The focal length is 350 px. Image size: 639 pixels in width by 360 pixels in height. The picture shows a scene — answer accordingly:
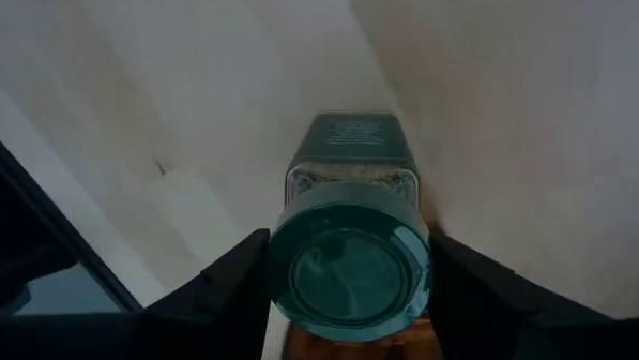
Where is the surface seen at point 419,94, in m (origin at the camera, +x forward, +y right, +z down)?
(0.182, 0.052, -0.044)

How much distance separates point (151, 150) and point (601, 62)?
9.79 inches

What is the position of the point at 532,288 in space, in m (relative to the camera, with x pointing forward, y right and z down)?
(0.067, 0.041, 0.021)

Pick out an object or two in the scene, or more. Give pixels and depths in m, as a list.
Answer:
- lid (350,268): 0.086 m

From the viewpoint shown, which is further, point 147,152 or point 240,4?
point 147,152

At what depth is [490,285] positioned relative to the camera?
6.8cm

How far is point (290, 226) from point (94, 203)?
8.59 inches

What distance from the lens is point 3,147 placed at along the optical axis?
23.8 cm

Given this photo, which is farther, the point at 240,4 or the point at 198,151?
the point at 198,151

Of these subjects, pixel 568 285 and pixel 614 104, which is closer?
pixel 614 104

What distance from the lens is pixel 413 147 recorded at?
193mm

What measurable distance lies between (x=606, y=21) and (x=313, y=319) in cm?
18.3

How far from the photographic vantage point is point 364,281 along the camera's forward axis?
8.6 centimetres

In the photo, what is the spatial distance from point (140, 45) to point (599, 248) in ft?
0.938

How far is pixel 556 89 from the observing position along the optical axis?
171mm

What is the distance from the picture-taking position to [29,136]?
0.229 meters

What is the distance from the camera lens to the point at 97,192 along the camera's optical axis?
239 millimetres

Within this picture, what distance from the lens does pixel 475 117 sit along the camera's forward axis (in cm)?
18.2
